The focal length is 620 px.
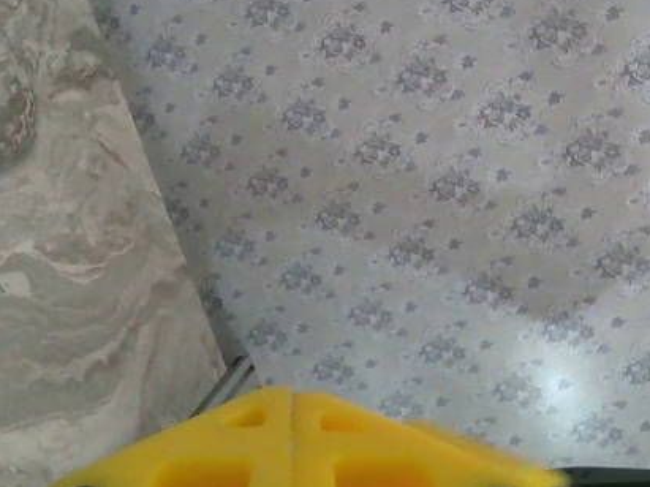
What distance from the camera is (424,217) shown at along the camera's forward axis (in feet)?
2.154

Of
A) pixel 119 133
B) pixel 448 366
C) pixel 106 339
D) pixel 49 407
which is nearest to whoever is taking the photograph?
pixel 49 407

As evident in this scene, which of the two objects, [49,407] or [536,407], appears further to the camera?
[536,407]

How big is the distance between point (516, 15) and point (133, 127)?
0.397 metres

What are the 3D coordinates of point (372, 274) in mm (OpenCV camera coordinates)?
(51, 33, 691)

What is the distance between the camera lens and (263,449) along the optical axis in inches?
2.88

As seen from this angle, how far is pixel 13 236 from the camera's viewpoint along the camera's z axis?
1.522ft

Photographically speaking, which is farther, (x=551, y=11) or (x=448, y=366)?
(x=448, y=366)

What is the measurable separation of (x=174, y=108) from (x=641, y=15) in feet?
1.558

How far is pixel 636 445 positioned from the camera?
676mm

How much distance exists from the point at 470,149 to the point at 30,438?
18.22 inches

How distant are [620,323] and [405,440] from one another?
63.4 centimetres

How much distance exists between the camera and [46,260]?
1.610ft

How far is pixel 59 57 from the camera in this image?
550 mm

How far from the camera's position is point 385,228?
0.672 m

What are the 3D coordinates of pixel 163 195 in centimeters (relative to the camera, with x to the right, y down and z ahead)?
(-19.3, -5.8, 72.8)

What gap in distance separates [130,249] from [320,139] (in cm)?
22.7

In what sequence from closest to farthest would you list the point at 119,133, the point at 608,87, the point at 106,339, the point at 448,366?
the point at 106,339
the point at 608,87
the point at 119,133
the point at 448,366

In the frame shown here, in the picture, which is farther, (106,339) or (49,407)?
(106,339)

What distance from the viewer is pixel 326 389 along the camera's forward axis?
75.2cm

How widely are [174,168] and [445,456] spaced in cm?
67.8

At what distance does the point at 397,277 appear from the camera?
2.248 feet

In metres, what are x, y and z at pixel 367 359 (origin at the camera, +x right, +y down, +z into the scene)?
(0.047, 0.131, 0.726)
